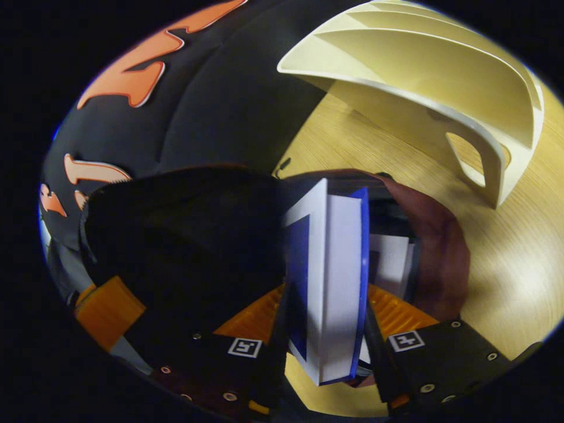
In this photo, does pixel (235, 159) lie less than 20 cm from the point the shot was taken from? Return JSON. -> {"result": false}
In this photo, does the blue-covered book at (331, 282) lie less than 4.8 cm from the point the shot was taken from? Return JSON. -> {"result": false}
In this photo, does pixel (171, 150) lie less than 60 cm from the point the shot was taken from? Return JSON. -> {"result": true}
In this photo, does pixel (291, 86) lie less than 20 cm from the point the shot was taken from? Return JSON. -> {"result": false}
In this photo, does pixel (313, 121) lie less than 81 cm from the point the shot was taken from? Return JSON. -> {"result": true}
